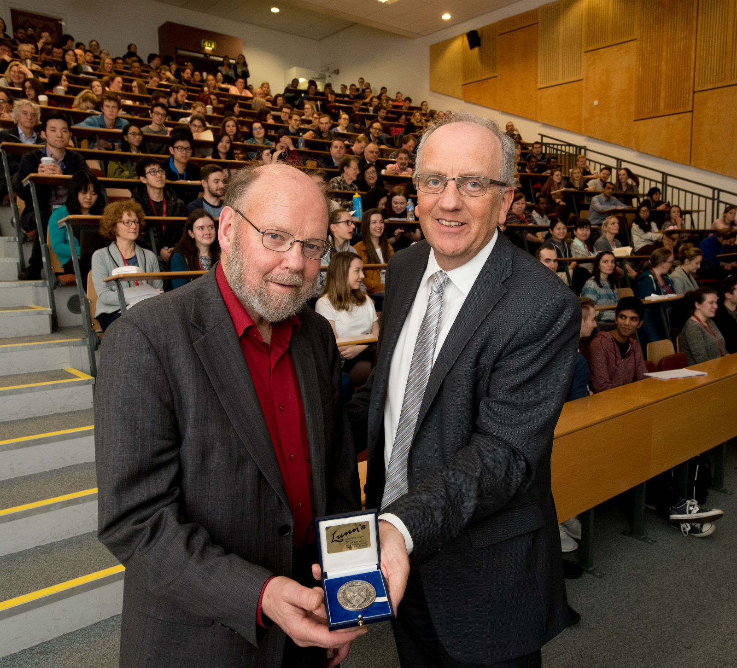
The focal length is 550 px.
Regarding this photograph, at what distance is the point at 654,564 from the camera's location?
2.60 m

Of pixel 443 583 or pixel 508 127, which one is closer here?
pixel 443 583

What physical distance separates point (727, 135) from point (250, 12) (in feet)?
39.2

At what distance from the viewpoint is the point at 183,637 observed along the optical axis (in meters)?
0.91

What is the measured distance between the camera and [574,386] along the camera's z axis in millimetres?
3100

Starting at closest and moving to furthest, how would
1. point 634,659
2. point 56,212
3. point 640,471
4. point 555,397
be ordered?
point 555,397 → point 634,659 → point 640,471 → point 56,212

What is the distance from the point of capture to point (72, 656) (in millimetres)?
1911

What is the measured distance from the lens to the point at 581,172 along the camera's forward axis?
9.60 m

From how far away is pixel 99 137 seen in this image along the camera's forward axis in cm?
597

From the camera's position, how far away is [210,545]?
0.85 meters

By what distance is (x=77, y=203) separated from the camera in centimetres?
398

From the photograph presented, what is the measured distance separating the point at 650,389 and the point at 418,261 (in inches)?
81.0

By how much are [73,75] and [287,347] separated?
9.64 m

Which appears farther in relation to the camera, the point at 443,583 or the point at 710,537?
the point at 710,537

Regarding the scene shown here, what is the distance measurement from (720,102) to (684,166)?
1187 millimetres

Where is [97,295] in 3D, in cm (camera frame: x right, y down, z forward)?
(-166, -23, 335)

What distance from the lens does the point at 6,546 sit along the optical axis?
2.19m

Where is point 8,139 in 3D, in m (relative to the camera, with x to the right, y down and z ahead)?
(-3.15, -1.70, 4.78)

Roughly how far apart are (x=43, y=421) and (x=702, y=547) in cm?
344

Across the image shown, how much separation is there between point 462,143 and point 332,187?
5404mm

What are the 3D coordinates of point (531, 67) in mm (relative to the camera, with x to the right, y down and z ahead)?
(3738, -6095, 12492)

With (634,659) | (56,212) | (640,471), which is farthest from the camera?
(56,212)

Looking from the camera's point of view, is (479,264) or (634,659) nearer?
(479,264)
